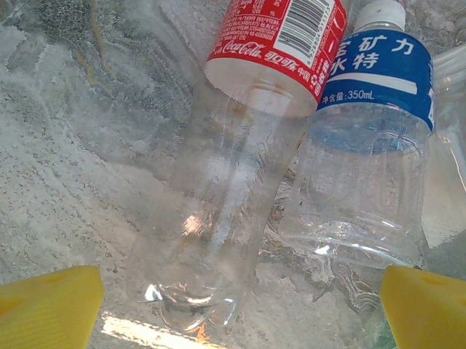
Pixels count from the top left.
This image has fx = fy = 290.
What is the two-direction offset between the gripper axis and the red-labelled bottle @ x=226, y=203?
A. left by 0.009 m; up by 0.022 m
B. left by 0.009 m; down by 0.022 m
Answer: B. left by 0.009 m; down by 0.022 m
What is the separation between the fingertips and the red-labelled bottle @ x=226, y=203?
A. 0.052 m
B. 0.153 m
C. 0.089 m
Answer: C. 0.089 m
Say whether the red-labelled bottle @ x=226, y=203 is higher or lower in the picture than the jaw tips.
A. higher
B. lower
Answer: A. higher
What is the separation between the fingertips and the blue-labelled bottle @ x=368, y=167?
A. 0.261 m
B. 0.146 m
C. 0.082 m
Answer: C. 0.082 m
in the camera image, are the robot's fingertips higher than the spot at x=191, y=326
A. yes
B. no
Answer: A. yes
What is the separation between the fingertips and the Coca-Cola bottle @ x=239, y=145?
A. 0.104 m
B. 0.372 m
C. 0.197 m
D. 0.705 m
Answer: A. 0.104 m
